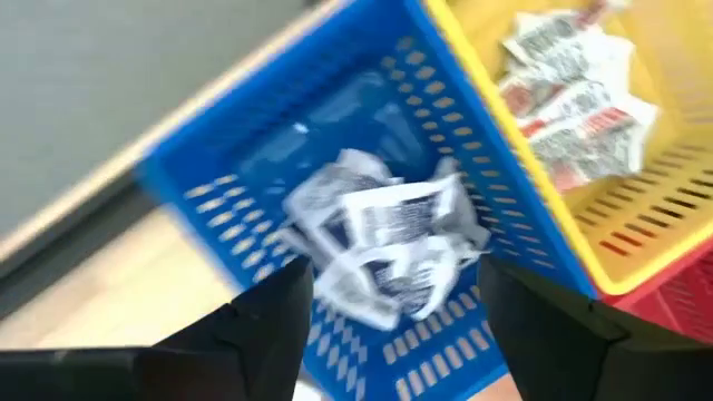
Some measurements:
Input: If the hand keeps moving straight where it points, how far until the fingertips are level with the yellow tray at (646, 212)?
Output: 5.5 centimetres.
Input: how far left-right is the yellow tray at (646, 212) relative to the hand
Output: 12.0 centimetres right.
